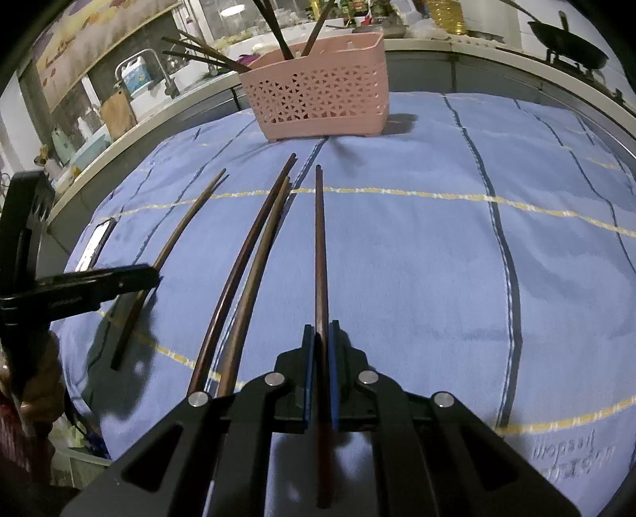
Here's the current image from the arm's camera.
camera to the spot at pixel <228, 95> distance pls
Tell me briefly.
Relative to the camera, the spot at pixel <228, 95> sits at a depth of 54.2 cm.
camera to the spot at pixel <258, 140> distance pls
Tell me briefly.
Relative to the camera, the spot at pixel <258, 140> sits at a depth of 29.3 cm.
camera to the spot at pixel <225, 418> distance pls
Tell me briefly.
Relative to the camera, the spot at pixel <225, 418> sits at a depth of 6.1 cm.
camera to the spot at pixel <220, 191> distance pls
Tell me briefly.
Relative to the camera, the spot at pixel <220, 191> sits at a depth of 23.3 cm.
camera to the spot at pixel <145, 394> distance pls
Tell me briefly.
Relative to the camera, the spot at pixel <145, 394> sits at a depth of 12.8 cm.
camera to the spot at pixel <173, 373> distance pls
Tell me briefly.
Relative to the camera, the spot at pixel <173, 373> sits at a depth of 13.4 cm.
